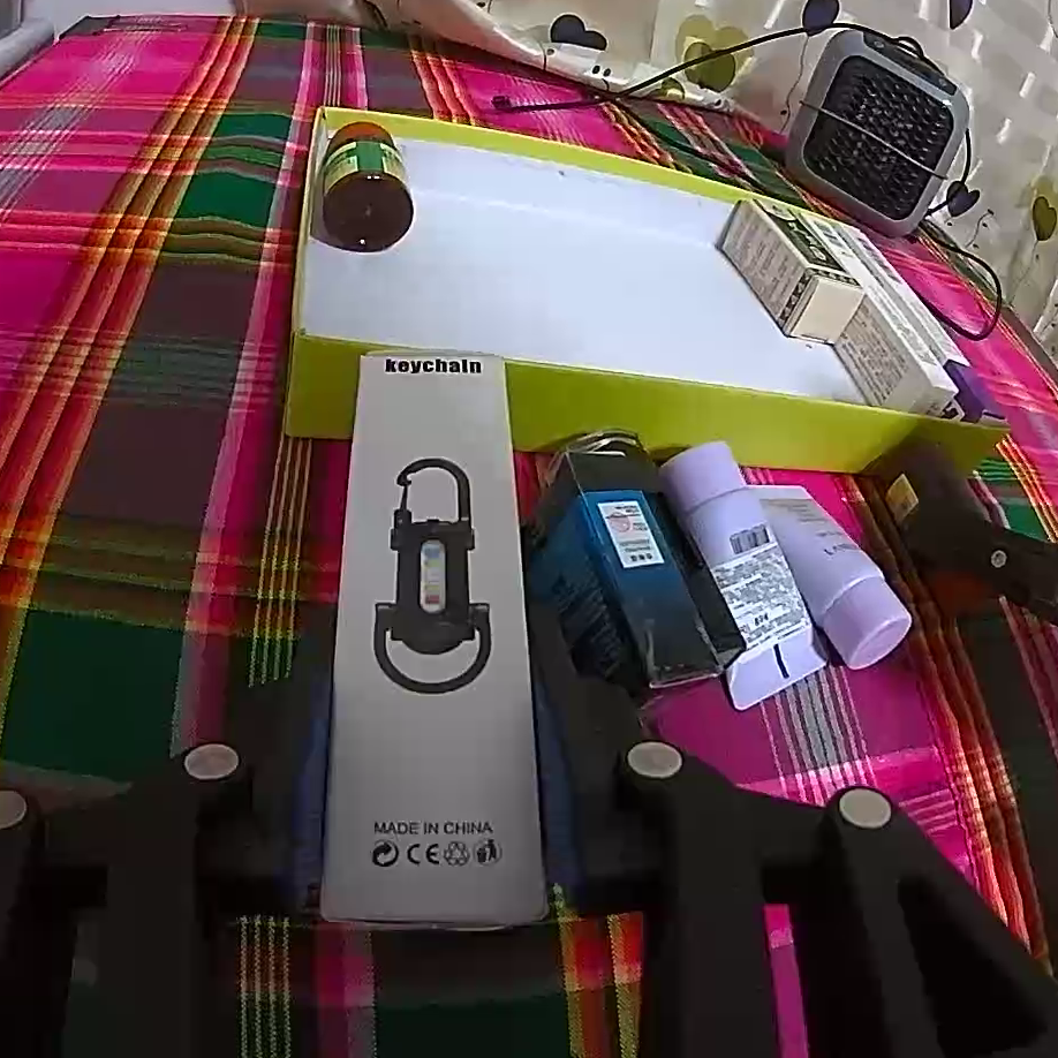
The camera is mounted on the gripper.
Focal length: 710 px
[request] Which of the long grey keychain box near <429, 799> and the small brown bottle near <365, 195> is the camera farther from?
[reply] The small brown bottle.
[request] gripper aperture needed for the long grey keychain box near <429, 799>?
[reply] About 2.9 cm across.
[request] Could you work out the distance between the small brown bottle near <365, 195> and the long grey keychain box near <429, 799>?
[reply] Straight line: 19.6 cm.
